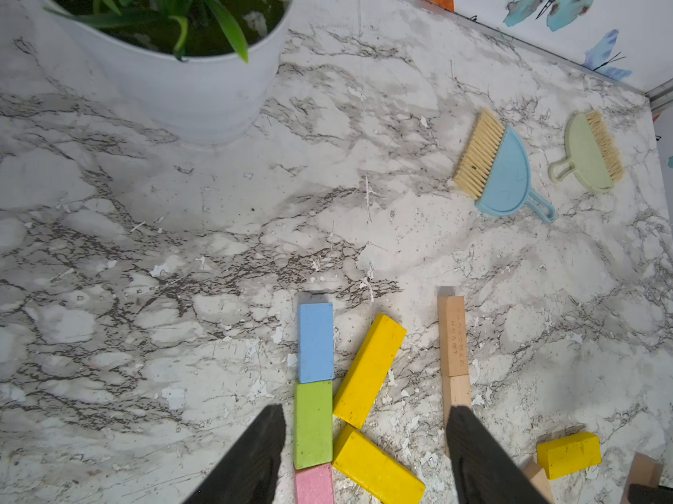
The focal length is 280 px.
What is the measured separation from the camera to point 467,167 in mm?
317

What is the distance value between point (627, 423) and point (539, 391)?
175 mm

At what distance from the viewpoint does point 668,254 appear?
16.79 inches

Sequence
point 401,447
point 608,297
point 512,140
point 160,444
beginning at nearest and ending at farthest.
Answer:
point 160,444, point 401,447, point 512,140, point 608,297

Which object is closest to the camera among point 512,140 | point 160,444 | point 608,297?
point 160,444

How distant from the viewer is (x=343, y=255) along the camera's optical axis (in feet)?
0.89

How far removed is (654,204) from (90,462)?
0.77 metres

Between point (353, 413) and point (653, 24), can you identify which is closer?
point (353, 413)

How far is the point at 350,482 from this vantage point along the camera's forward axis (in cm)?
24.6

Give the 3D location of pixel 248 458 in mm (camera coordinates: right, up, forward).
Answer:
(-21, -48, 71)

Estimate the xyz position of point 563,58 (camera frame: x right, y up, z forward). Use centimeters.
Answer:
(38.5, 30.7, 44.7)

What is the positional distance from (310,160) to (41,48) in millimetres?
204

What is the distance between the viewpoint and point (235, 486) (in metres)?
0.07

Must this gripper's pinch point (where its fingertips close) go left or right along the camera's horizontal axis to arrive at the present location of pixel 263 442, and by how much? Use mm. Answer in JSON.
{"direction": "left", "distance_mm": 29}

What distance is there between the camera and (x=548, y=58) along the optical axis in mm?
402

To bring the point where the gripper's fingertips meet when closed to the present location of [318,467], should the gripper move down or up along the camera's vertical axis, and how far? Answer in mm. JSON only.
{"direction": "down", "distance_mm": 110}

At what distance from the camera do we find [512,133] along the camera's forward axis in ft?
1.14

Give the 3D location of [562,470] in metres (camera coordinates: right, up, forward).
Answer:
(0.255, -0.231, 0.290)

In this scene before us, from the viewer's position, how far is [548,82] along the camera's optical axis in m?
0.40

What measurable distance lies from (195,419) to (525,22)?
0.60 metres

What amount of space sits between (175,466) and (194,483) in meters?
0.02

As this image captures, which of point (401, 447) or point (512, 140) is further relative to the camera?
point (512, 140)

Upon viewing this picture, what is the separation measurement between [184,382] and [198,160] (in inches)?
6.52

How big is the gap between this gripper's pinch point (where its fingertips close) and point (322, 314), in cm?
15.1

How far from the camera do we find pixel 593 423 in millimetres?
331

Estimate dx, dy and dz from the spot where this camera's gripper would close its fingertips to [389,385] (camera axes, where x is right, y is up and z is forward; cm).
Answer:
(4.3, -6.8, 17.3)

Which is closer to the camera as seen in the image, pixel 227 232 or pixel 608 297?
pixel 227 232
